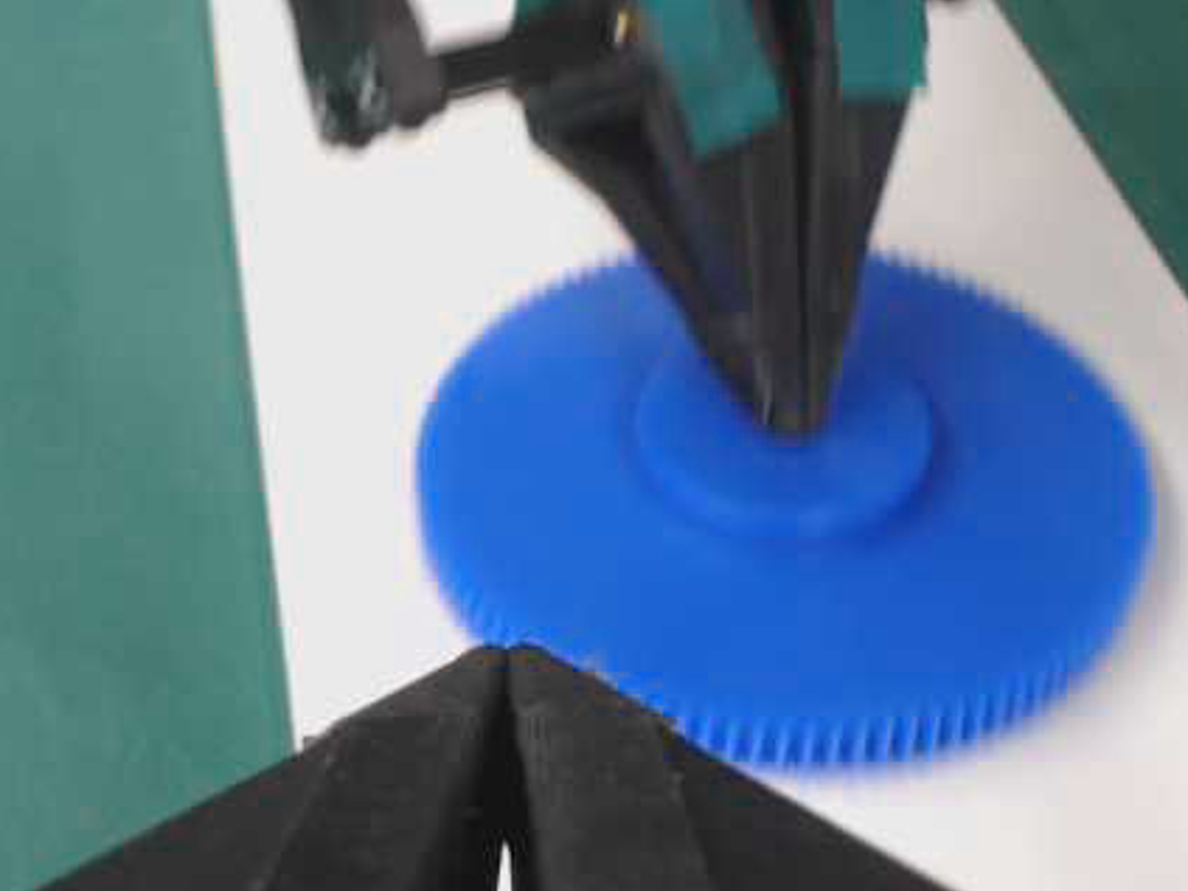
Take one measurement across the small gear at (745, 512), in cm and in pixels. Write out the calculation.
Physical size ≈ 14.4 cm
Edge pixels: (423, 520), (1153, 504)
Size in the image = √((1153 − 423)² + (520 − 504)²) = 730 px
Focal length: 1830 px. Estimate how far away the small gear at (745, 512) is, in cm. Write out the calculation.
Distance from the camera = focal length × physical size ÷ size in the image = 1830 × 14.4 ÷ 730 = 36.1 cm
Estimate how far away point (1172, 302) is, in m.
0.421
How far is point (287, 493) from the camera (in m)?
0.388
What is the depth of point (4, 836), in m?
0.337
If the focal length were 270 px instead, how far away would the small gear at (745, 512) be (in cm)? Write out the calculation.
Distance from the camera = focal length × physical size ÷ size in the image = 270 × 14.4 ÷ 730 = 5.3 cm
